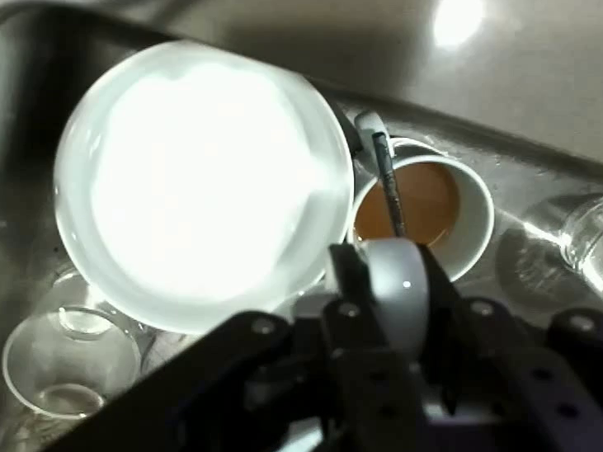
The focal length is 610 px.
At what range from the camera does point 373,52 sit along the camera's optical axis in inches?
7.90

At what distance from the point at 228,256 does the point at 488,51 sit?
0.612 feet

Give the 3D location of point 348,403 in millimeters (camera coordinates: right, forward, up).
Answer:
(7, 90, -26)

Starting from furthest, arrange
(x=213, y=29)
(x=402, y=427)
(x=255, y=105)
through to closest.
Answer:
1. (x=255, y=105)
2. (x=213, y=29)
3. (x=402, y=427)

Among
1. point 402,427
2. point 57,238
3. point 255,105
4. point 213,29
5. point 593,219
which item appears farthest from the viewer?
point 593,219

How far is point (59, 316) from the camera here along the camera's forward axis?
0.37m

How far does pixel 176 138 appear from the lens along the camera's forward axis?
32.1 centimetres

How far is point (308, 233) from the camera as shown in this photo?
0.34 meters

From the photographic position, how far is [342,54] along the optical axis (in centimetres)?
20.0

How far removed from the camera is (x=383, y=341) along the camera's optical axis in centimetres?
11.4

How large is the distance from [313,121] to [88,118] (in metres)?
0.12

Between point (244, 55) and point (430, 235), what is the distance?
22.7 centimetres

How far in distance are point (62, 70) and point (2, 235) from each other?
9.6cm

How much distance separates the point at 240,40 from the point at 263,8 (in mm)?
12

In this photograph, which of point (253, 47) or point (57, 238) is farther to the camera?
point (57, 238)

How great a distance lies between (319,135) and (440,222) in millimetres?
106

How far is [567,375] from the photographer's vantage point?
9.8cm

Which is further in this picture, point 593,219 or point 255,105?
point 593,219

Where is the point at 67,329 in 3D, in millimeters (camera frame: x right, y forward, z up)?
(-148, 376, -65)

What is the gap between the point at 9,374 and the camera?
33.5 cm

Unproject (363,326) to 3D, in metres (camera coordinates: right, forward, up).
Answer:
(0.012, 0.121, -0.020)

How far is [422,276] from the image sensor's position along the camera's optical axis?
146 millimetres

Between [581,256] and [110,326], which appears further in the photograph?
[581,256]
